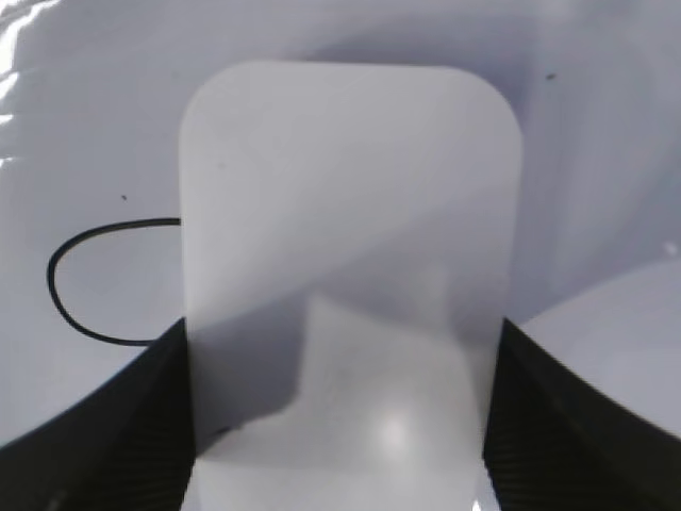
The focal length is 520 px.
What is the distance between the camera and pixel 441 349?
10.3cm

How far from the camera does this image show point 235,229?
0.098 m

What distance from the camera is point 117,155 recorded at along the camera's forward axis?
0.433 ft

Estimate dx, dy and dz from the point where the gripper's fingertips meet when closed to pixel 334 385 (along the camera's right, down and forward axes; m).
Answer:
(-0.001, 0.005, -0.015)

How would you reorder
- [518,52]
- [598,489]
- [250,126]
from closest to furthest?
[598,489], [250,126], [518,52]

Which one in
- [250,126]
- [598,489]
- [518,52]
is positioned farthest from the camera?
[518,52]

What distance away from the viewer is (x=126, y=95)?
12.6 centimetres

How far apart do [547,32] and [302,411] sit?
0.322ft

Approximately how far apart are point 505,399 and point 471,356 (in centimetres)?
1.0

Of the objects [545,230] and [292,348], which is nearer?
[292,348]

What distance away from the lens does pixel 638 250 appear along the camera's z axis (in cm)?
13.3

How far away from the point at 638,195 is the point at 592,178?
0.040ft

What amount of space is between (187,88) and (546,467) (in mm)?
108

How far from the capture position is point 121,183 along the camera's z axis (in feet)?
0.441

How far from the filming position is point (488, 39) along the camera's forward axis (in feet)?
0.388

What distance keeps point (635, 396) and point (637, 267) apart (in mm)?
40

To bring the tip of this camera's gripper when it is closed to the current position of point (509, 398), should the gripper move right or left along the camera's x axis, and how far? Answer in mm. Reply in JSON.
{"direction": "right", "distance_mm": 32}

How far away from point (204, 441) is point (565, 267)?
97 mm

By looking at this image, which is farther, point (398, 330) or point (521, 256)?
point (521, 256)

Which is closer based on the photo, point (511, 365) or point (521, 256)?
point (511, 365)

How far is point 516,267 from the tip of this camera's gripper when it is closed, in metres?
0.052

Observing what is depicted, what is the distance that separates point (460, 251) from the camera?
9.9 cm

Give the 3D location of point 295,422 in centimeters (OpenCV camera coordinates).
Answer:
(-1.0, 3.9, 10.9)

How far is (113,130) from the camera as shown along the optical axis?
0.425 feet

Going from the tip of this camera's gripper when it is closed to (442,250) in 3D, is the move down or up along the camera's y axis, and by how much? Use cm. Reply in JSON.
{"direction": "up", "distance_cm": 2.3}

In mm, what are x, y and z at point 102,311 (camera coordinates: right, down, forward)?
(-68, 21, 149)

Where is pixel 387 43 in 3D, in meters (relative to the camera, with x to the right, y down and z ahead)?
(0.010, -0.044, 0.120)
